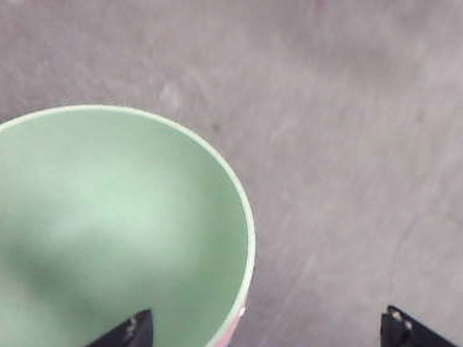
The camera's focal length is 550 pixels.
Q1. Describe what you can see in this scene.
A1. A pale green, round, bowl-like container sits on the left, partly cut off by the edge of the photo. It rests on a greyish, slightly blotchy surface. Two dark gripper tips poke in at the bottom edge.

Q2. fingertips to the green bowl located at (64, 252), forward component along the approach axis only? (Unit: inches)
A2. 6.2

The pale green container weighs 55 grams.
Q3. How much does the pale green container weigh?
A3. The pale green container weighs 55 grams.

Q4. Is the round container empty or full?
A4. It looks empty.

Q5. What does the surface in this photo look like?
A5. It is a plain, greyish surface with a few faint marks and blotches.

